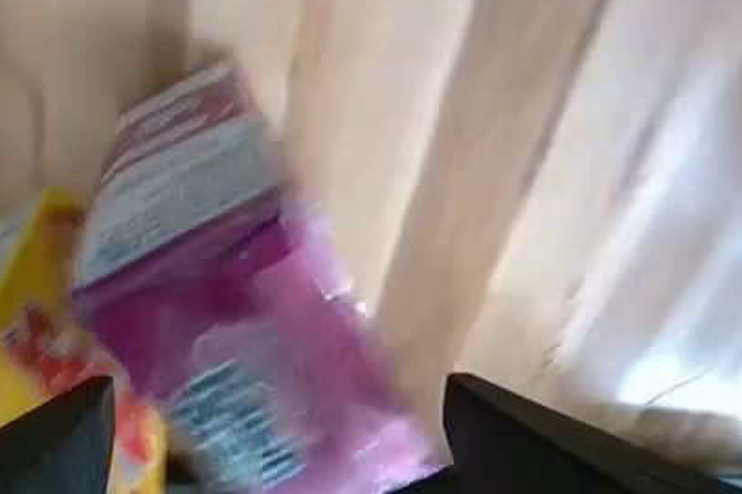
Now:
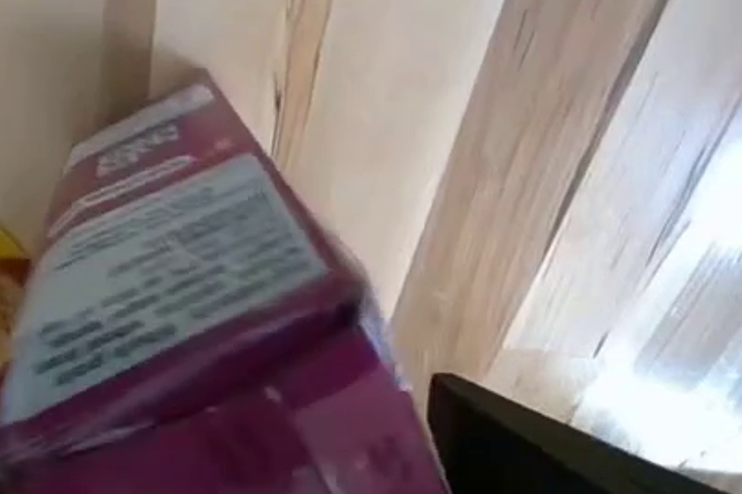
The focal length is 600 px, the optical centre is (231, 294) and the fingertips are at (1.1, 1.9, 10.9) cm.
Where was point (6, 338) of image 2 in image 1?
[68, 261]
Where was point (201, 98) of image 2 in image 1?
[220, 72]
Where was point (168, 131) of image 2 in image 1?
[192, 100]
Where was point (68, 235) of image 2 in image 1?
[117, 177]
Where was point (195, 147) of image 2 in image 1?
[210, 110]
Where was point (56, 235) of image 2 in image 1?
[107, 179]
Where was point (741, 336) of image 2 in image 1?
[698, 279]
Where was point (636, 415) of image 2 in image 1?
[609, 355]
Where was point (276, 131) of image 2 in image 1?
[287, 101]
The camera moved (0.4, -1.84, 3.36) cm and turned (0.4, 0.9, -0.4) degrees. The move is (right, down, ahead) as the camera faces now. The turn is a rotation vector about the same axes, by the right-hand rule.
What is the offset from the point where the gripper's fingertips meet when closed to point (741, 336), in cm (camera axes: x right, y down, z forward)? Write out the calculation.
Match in image 1: (698, 279)
Lens distortion: small
With the camera's turn undone = (698, 279) rotated by (-0.4, -0.9, 0.4) degrees = (683, 287)
Shift in x = 683 - 741 = -58 px
Pixels from centre = 683 - 231 = 452 px
Depth = (focal length · move right - pixels from centre · move ahead) / shift = (600 · 0.4 - 452 · 3.36) / (-58) = (240 - 1518.72) / (-58) = -1278.72 / (-58) = 22.0 cm
Right of the camera ≈ 18.9 cm
Down from the camera ≈ 1.6 cm
Offset = (right, down, depth) - fingertips = (18.9, 1.6, 22.0) - (1.1, 1.9, 10.9) = (17.8, -0.3, 11.1) cm
Would closing now pinch that exact spot? no
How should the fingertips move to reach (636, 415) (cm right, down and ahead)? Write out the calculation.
Match in image 1: (609, 355)
Lens distortion: small
With the camera's turn undone = (609, 355) rotated by (-0.4, -0.9, 0.4) degrees = (596, 361)
Shift in y = 361 - 415 = -54 px
Pixels from centre = 361 - 294 = 67 px
Depth = (focal length · move down - pixels from centre · move ahead) / shift = (600 · (-1.84) - 67 · 3.36) / (-54) = (-1104 - 225.12) / (-54) = -1329.12 / (-54) = 24.6 cm
Right of the camera ≈ 16.7 cm
Down from the camera ≈ 5.0 cm
Offset = (right, down, depth) - fingertips = (16.7, 5.0, 24.6) - (1.1, 1.9, 10.9) = (15.6, 3.1, 13.7) cm
Would closing now pinch that exact spot? no
